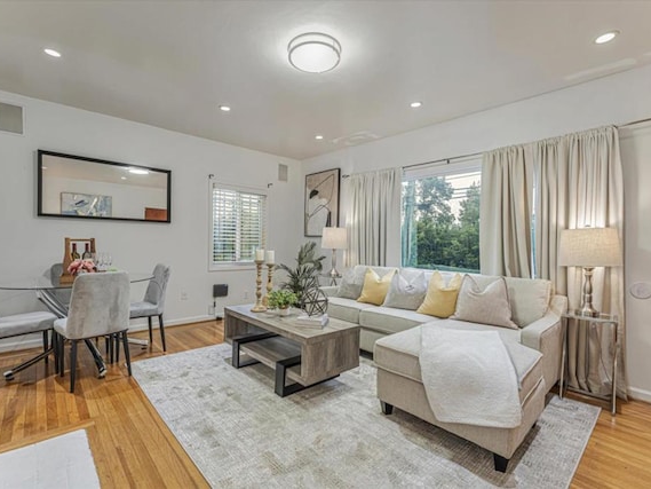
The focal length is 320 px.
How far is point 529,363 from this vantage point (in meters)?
2.01

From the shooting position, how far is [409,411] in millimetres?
2159

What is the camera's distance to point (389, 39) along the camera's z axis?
2.38 meters

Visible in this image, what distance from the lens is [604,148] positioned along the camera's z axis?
2.86 metres

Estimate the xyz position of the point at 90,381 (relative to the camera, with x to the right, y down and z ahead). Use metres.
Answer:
(-2.00, 1.17, 2.69)

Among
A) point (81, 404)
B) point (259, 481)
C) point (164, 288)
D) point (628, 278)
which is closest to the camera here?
point (259, 481)

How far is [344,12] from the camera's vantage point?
6.85 feet

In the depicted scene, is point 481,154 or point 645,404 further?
point 481,154

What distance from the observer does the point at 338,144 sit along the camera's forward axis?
5027 millimetres

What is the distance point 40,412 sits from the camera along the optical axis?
2.21 meters

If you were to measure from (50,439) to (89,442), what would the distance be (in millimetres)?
252

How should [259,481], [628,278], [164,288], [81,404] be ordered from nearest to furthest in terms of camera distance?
[259,481] < [81,404] < [628,278] < [164,288]

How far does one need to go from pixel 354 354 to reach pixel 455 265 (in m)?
1.94

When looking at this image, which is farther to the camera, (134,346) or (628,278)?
(134,346)

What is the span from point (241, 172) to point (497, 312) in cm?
409

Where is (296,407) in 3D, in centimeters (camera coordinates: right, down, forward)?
(-22, 120, 239)

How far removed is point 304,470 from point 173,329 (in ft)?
10.7

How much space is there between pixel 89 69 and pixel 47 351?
8.53 feet

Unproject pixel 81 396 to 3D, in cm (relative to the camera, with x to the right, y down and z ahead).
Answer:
(-189, 118, 244)

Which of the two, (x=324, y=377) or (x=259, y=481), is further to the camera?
(x=324, y=377)

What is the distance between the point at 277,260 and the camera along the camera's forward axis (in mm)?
5775

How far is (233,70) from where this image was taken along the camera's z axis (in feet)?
9.18

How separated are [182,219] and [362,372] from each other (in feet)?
10.6
